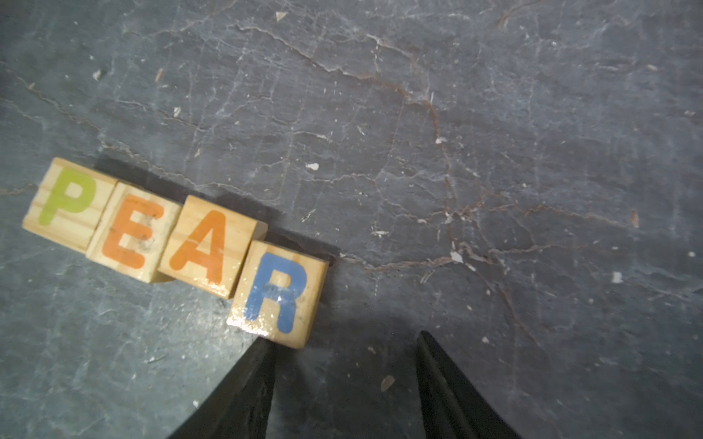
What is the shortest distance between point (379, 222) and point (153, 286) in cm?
10.1

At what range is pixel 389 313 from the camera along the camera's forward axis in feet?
0.332

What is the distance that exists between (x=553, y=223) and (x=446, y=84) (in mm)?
73

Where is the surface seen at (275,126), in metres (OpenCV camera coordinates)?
(-0.033, -0.038, 0.115)

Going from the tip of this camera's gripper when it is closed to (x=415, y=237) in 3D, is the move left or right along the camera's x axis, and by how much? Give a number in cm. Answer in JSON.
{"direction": "right", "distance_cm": 2.9}

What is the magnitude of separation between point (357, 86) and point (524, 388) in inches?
5.40

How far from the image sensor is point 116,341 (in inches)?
4.07

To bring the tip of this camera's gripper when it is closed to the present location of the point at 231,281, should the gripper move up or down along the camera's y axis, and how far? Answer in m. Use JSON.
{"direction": "up", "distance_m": 0.027}

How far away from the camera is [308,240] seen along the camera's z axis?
0.107 meters

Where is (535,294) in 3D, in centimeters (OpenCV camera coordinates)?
(7.7, 3.1, 10.0)

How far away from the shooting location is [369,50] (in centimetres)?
11.9

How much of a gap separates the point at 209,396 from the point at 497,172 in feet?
0.418

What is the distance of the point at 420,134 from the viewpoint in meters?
0.112

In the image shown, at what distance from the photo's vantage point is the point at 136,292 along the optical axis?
0.348ft

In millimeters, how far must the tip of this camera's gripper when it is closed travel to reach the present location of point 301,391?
24

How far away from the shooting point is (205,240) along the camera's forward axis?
0.094 m

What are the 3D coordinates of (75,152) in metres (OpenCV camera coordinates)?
(-0.129, -0.027, 0.117)

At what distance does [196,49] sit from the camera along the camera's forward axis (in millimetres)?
123

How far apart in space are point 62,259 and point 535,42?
0.236 metres

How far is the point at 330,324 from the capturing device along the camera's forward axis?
10.1 cm

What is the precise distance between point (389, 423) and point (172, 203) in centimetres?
11.7

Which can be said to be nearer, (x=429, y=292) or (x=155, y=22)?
(x=429, y=292)

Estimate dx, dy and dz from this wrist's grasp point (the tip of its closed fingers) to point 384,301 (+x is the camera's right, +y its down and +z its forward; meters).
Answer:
(0.016, -0.016, 0.007)

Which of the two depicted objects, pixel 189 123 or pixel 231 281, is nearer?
pixel 231 281
